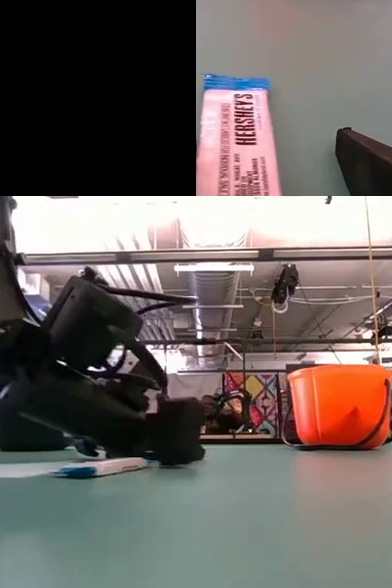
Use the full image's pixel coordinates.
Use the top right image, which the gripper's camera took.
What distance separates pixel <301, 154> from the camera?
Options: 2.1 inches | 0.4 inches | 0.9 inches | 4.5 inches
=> 4.5 inches
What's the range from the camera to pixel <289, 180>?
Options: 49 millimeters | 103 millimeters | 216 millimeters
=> 103 millimeters
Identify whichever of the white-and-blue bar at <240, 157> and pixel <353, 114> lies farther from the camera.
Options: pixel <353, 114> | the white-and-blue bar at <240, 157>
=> pixel <353, 114>
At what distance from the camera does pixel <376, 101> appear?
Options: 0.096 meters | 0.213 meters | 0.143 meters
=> 0.143 meters
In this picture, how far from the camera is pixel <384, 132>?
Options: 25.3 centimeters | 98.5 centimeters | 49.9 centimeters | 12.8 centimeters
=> 12.8 centimeters
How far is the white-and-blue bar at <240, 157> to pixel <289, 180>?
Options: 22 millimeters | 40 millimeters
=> 22 millimeters
